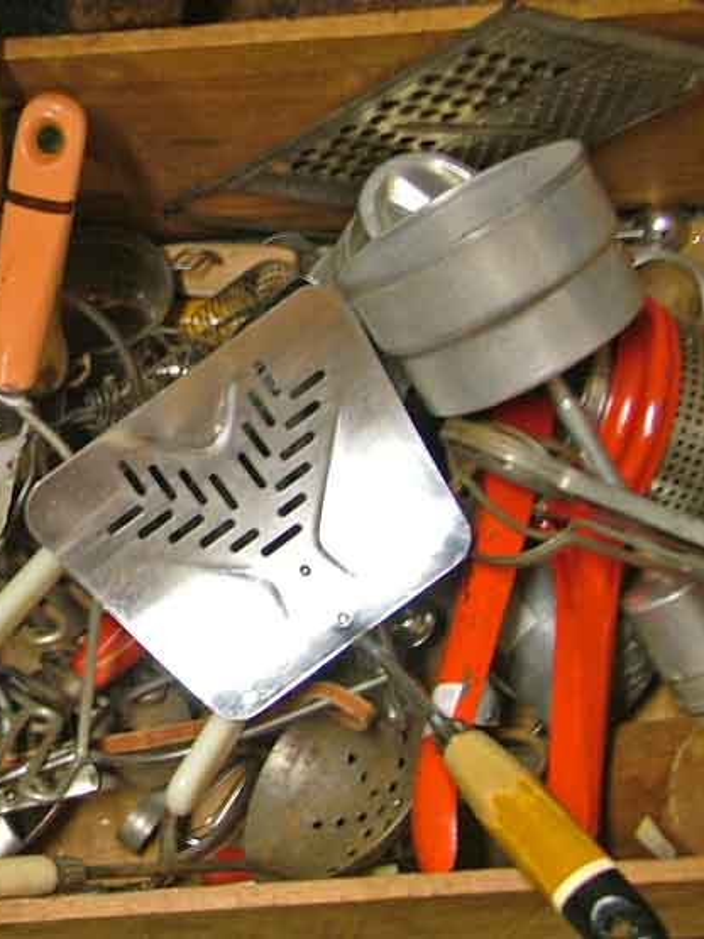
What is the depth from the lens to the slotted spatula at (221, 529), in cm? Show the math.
Edge pixels: (87, 594), (386, 367)
Real span across the line of sight: about 19.7 cm
Span in the image = sqrt((386 - 87)^2 + (594 - 367)^2) = 375 px
Focal length: about 1530 px
Distance = focal length * real span / span in the image = 1530 * 19.7 / 375 = 80.4 cm
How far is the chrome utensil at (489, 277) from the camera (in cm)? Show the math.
Edge pixels: (357, 316), (607, 196)
Real span across the line of sight: about 13.5 cm
Span in the image = sqrt((607 - 357)^2 + (316 - 196)^2) = 277 px
Distance = focal length * real span / span in the image = 1530 * 13.5 / 277 = 74.6 cm
